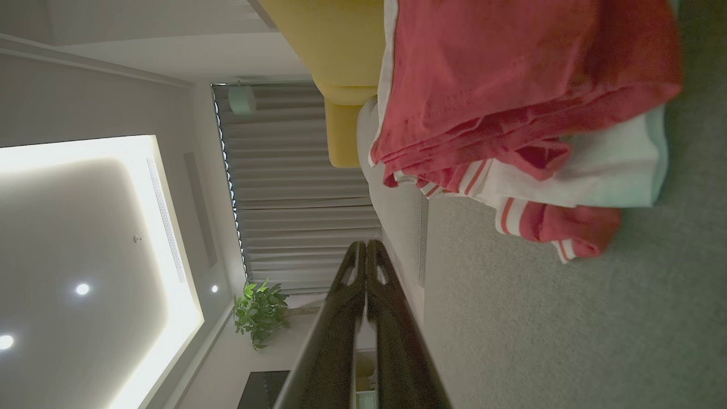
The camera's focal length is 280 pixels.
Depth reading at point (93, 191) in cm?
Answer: About 198.9 cm
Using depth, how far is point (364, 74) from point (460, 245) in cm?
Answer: About 104.1 cm
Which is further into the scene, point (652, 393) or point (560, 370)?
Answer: Point (560, 370)
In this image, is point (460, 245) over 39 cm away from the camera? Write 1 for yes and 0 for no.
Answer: 0
